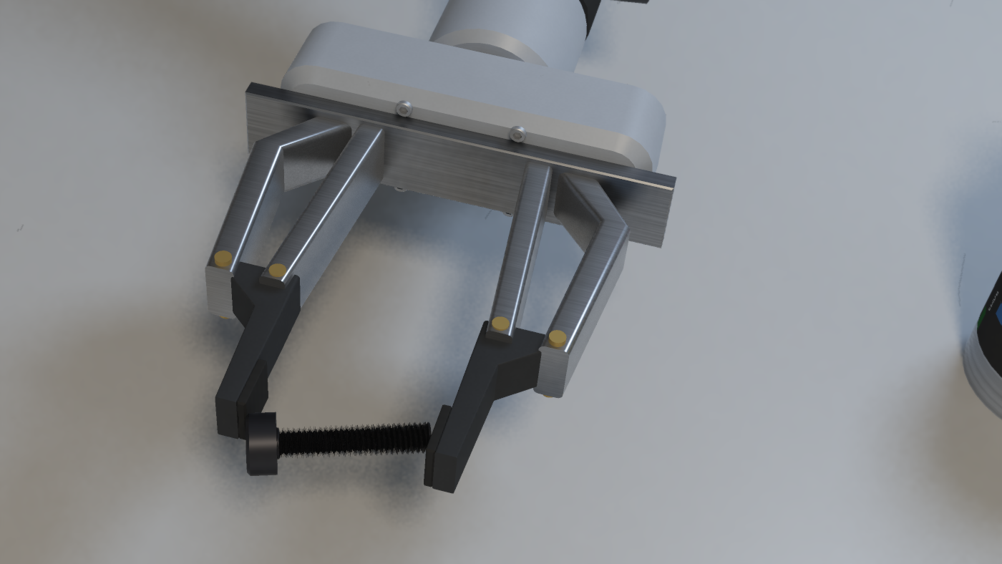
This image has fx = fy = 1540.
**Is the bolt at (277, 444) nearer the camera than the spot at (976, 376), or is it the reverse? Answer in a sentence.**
Of the spot at (976, 376) and the bolt at (277, 444), the one nearer the lens is the bolt at (277, 444).

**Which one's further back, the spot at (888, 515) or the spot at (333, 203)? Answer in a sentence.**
When the spot at (888, 515) and the spot at (333, 203) are compared by camera distance, the farther is the spot at (888, 515).

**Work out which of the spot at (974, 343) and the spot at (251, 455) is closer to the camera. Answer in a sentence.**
Of the spot at (974, 343) and the spot at (251, 455), the one in front from the camera's view is the spot at (251, 455).

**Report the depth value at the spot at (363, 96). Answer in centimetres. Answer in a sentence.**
The scene depth at the spot at (363, 96) is 44.7cm.

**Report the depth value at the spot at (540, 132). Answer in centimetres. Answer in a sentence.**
The spot at (540, 132) appears at a camera distance of 44.1cm.

